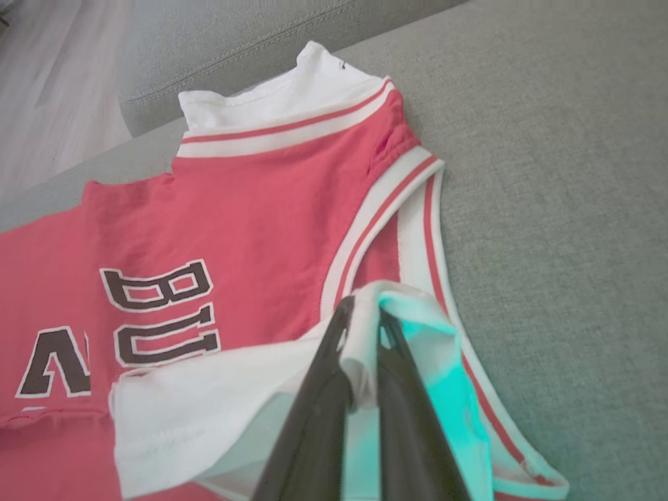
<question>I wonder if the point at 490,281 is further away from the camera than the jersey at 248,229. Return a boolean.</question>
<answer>False</answer>
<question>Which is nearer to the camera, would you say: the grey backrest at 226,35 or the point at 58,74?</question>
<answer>That's the grey backrest at 226,35.</answer>
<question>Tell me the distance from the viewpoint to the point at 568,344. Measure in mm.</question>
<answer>128 mm or so.</answer>
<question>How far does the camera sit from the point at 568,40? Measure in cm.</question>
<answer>Roughly 20.0 cm.</answer>
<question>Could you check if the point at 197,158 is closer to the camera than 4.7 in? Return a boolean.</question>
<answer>False</answer>
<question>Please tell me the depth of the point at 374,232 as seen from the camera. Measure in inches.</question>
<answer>About 6.6 in from the camera.</answer>
